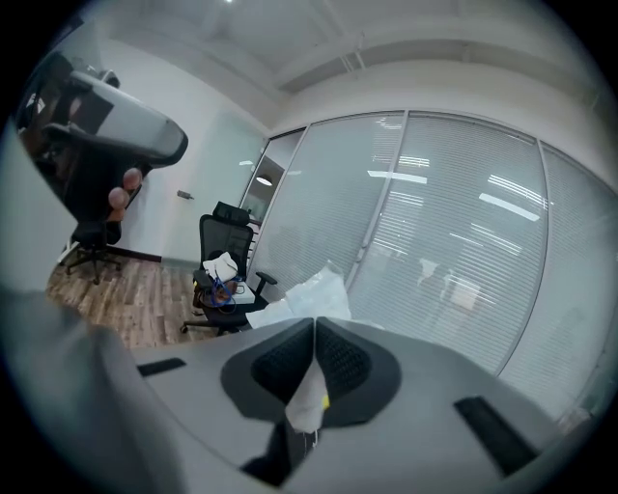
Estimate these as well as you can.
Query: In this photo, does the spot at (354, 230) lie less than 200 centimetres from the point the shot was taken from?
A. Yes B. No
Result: A. Yes
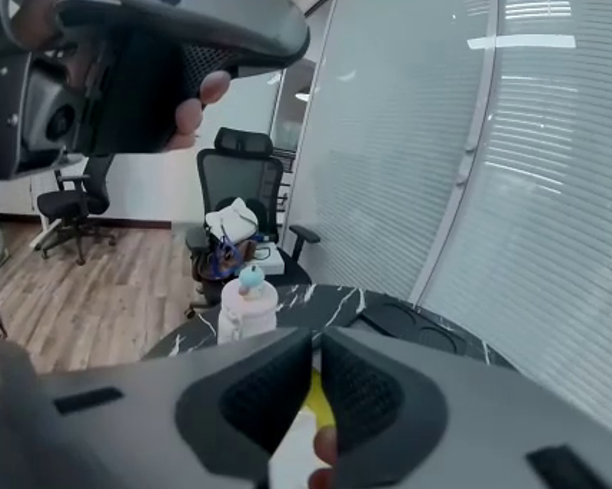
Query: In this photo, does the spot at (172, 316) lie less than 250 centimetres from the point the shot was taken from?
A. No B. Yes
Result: B. Yes
